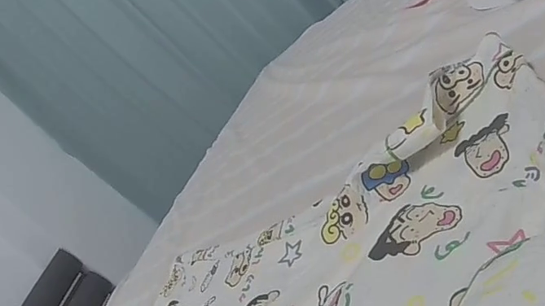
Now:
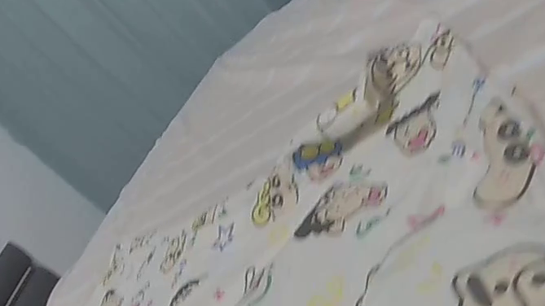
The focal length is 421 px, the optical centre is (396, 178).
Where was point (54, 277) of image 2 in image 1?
[107, 284]
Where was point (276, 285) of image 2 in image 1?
[355, 304]
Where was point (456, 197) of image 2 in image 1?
[536, 222]
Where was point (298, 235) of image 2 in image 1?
[373, 255]
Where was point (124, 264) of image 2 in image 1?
[185, 275]
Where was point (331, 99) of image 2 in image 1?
[394, 118]
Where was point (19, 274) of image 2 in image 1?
[70, 280]
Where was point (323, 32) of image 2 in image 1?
[375, 46]
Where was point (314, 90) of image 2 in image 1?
[372, 106]
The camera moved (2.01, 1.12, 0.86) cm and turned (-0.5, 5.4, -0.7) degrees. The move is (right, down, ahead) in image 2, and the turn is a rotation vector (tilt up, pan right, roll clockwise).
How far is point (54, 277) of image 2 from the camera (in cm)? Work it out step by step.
In image 1: (107, 284)
Lens distortion: too large to triangulate
Depth by eye ≈ 166.3 cm
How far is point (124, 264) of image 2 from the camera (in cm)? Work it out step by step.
In image 1: (185, 275)
Lens distortion: too large to triangulate
Depth by eye ≈ 45.0 cm
